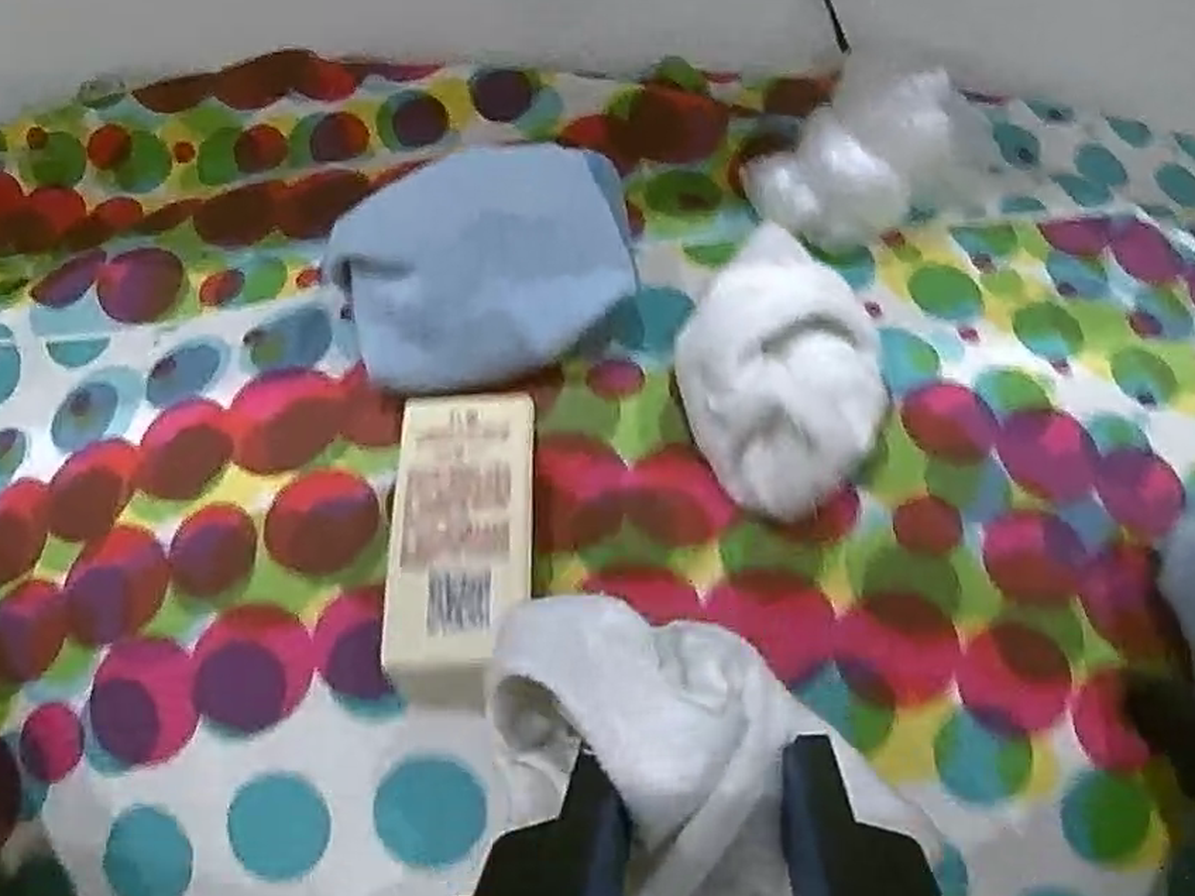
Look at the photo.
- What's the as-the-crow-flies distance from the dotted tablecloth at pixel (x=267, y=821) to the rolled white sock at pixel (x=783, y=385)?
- 5.7in
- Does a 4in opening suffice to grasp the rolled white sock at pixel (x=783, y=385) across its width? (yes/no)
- Yes
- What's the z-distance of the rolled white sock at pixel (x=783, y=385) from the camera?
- 7.2in
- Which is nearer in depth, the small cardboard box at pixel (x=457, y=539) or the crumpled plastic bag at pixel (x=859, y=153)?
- The small cardboard box
